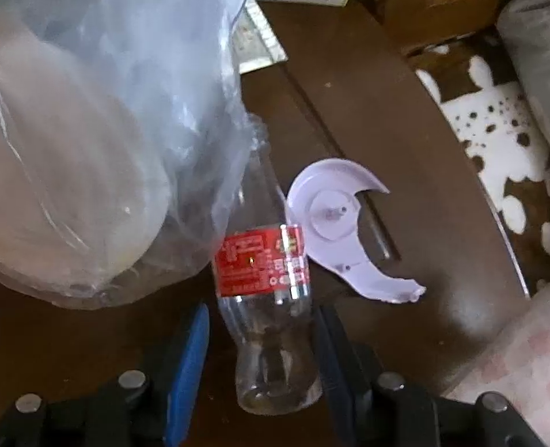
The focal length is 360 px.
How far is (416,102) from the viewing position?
0.15 meters

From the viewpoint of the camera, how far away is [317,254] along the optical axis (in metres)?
0.13

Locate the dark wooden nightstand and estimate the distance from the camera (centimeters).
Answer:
(389, 129), 14.6 centimeters

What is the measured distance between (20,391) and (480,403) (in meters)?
0.17

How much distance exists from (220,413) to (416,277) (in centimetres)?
9.7

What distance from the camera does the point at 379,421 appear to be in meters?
0.07

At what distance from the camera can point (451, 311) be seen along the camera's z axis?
14.1 cm

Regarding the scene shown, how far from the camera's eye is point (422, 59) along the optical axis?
0.723ft

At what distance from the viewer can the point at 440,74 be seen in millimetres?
222

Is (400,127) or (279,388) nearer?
(279,388)

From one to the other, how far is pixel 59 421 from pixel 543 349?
24.5cm

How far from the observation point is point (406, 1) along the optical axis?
156mm

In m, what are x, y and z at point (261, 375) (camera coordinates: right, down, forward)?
(-0.004, 0.046, 0.100)

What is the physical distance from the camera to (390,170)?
0.14 meters

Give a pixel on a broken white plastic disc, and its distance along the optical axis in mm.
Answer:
(345,227), 135 mm

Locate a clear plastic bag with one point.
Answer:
(43, 152)

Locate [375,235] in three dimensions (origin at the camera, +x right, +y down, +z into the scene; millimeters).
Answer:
(41, 5, 140)

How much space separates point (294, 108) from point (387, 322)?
9.5 centimetres

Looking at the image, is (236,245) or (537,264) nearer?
(236,245)

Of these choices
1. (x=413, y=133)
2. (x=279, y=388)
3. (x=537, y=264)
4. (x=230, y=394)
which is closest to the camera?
(x=279, y=388)
